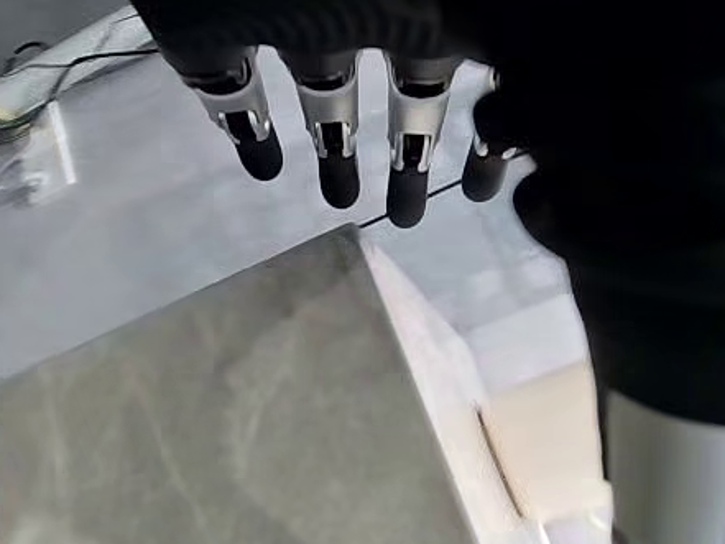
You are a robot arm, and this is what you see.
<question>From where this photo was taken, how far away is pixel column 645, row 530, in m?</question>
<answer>0.083</answer>
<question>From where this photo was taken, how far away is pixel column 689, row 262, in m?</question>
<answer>0.058</answer>
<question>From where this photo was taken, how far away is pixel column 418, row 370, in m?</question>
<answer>0.151</answer>
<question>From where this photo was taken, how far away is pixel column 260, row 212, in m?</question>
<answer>0.739</answer>
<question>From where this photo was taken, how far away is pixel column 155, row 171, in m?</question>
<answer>0.791</answer>
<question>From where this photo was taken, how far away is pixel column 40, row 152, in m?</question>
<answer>0.839</answer>
